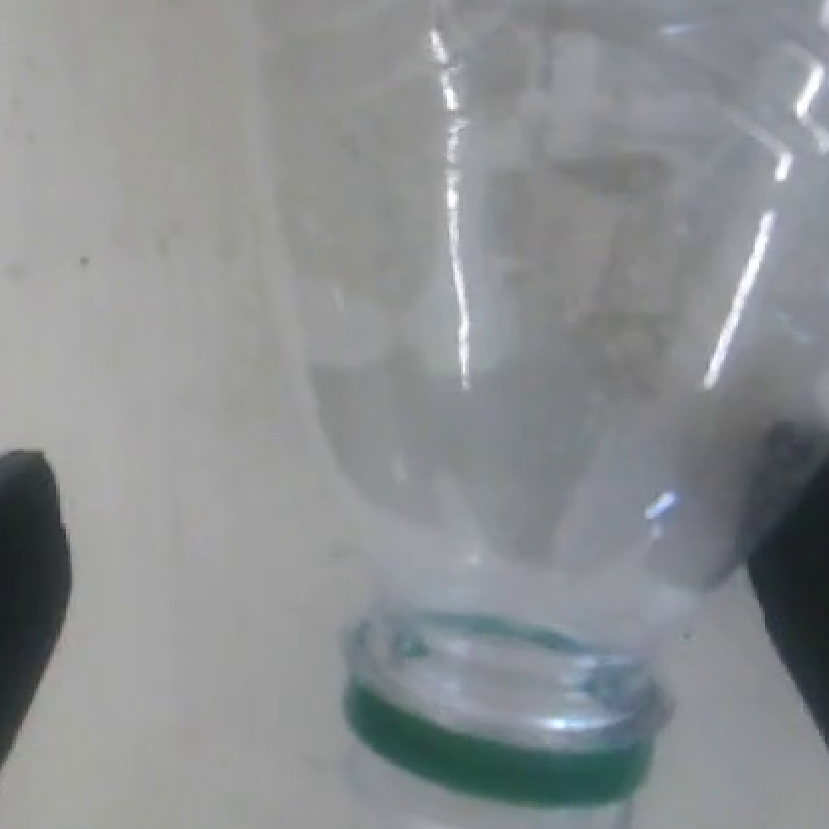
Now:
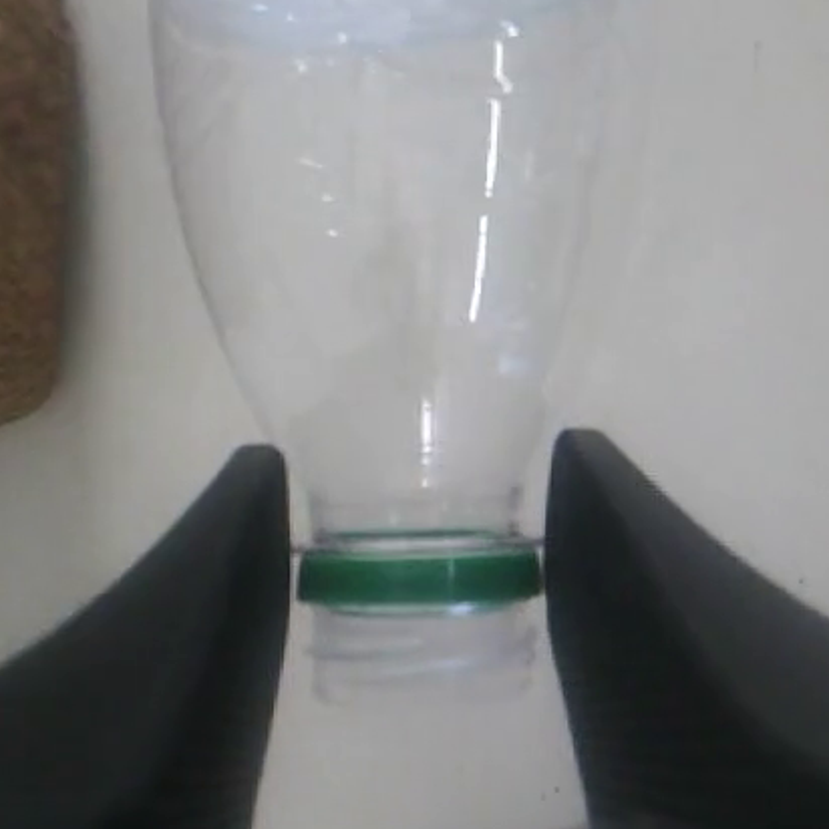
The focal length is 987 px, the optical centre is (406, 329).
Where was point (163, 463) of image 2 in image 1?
out of view
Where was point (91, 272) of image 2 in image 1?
out of view
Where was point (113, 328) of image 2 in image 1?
out of view
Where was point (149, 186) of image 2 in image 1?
out of view
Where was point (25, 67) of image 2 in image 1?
out of view
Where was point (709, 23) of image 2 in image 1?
out of view
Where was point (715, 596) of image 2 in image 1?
on the gripper
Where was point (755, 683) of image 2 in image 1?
on the gripper
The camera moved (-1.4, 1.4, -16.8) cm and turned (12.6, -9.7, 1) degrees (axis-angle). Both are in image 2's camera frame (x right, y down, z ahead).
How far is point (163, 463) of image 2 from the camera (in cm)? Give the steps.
Same point in image 1: out of view, so can't triangulate
Depth ≈ 35.2 cm
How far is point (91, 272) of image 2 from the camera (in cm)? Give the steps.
Same point in image 1: out of view, so can't triangulate
Depth ≈ 36.3 cm
